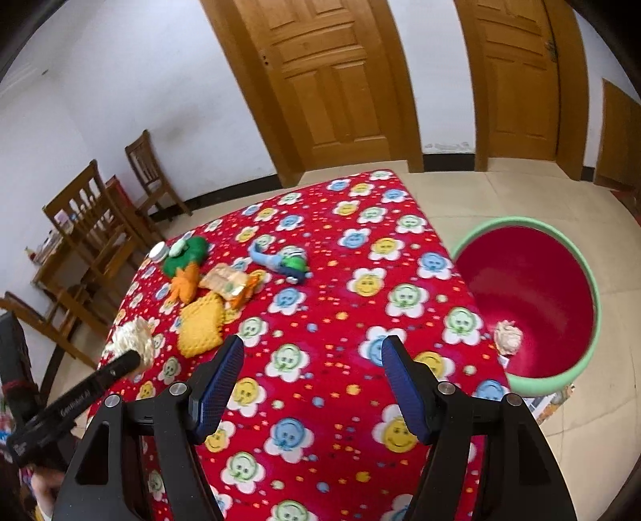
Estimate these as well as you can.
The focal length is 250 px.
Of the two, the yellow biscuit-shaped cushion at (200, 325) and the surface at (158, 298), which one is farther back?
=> the surface at (158, 298)
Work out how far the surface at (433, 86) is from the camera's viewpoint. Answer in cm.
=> 93.1 centimetres
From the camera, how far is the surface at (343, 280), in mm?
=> 261 millimetres
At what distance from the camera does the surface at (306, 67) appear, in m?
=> 1.163 metres
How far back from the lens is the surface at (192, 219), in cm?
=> 195.2 centimetres
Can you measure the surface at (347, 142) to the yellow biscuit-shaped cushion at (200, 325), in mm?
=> 1639 millimetres
